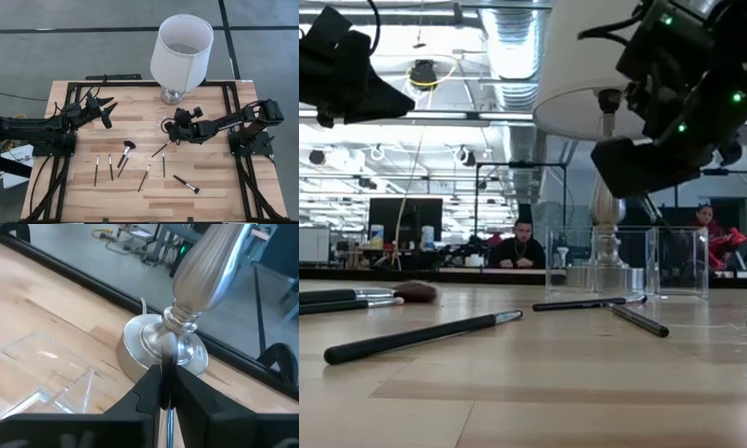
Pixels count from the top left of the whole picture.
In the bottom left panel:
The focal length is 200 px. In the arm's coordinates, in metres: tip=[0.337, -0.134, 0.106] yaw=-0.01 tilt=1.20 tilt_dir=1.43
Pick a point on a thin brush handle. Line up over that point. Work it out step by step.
Thin brush handle: pixel (166, 368)
Going straight down, the gripper lands at: (166, 370)
Offset right in the picture ≈ -0.004 m
Offset up in the picture ≈ -0.007 m
Picture right, in the arm's axes = (cos(yaw), sin(yaw)) = (cos(-0.01), sin(-0.01)) = (1.000, -0.010)
Picture up, in the arm's axes = (-sin(yaw), cos(yaw)) = (0.010, 1.000)
Move = offset right * picture right + offset up * picture up = -0.004 * (1.000, -0.010) + (-0.007) * (0.010, 1.000) = (-0.004, -0.007) m
Goal = tip + move = (0.337, -0.134) + (-0.004, -0.007) = (0.333, -0.141) m
Distance to move = sqrt((-0.004)^2 + (-0.007)^2) = 0.008 m
Lined up before moving (within 0.02 m)? 0.008 < 0.02, so yes
